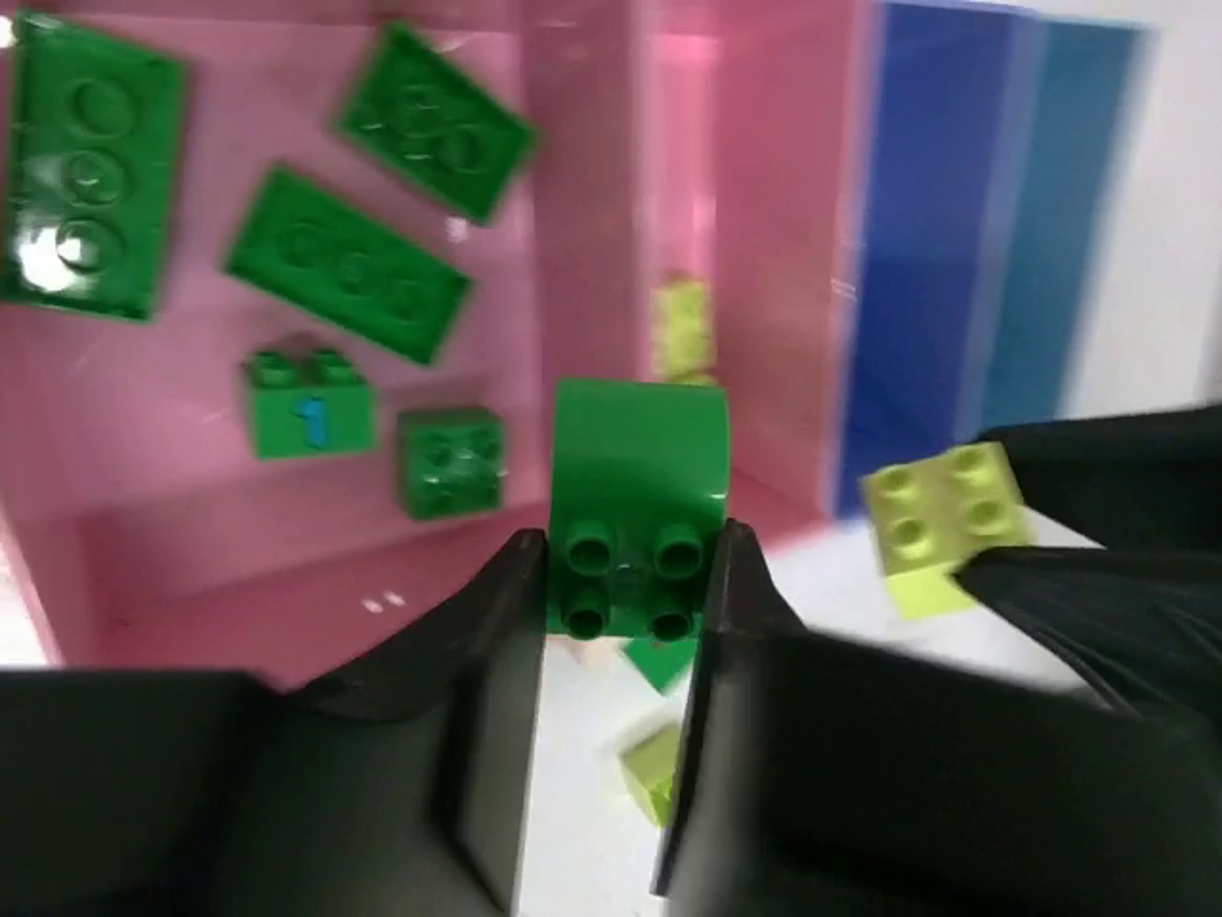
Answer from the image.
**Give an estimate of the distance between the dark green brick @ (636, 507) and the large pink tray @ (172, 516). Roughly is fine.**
Measured point to point, the dark green brick and the large pink tray are 0.16 metres apart.

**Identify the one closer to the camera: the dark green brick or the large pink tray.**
Of the dark green brick and the large pink tray, nearest the camera position is the dark green brick.

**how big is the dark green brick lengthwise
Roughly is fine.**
The estimate for the length of the dark green brick is 0.05 metres.

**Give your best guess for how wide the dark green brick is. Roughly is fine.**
To fit around the dark green brick, the fingers should spread 0.03 metres.

